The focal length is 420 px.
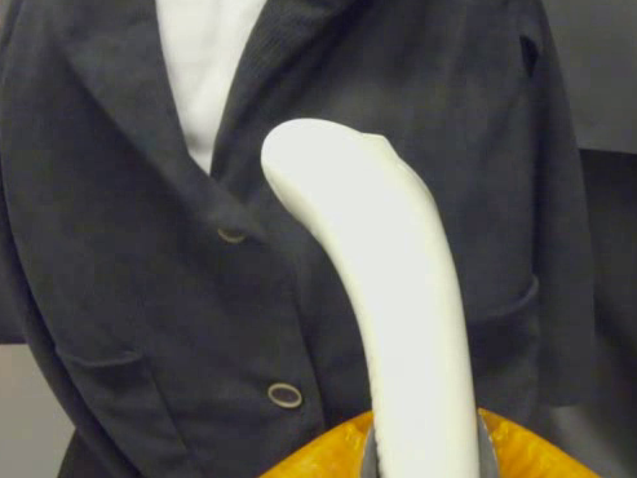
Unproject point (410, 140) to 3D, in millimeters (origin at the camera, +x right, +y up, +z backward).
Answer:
(50, 65, -227)

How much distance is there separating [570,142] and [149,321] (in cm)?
32.4

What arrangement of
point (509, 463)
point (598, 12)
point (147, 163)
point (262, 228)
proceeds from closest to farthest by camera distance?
1. point (509, 463)
2. point (147, 163)
3. point (262, 228)
4. point (598, 12)

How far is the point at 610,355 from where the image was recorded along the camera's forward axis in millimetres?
499

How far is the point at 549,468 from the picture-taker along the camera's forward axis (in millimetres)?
82

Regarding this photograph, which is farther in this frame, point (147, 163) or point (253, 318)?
point (253, 318)

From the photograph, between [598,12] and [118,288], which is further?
[598,12]

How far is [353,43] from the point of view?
8.37 inches

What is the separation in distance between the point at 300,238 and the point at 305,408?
126 millimetres

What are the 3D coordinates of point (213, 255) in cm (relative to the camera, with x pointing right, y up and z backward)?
(-5.9, -1.0, -22.7)

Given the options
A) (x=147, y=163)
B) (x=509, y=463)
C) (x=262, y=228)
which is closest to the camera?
(x=509, y=463)

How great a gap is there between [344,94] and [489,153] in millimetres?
96

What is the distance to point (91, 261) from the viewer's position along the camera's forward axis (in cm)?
22.2

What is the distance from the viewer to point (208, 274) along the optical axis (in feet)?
0.757

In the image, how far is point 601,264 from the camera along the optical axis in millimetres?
495

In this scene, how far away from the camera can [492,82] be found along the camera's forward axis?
22.3 centimetres

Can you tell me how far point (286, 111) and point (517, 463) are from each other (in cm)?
21.2

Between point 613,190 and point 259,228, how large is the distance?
0.477 metres

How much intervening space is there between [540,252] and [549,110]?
4.69 inches

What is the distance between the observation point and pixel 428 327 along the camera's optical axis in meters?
0.108

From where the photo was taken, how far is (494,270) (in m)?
0.240

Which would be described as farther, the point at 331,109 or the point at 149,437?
the point at 149,437

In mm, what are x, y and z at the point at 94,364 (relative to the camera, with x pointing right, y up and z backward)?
(-159, -91, -238)
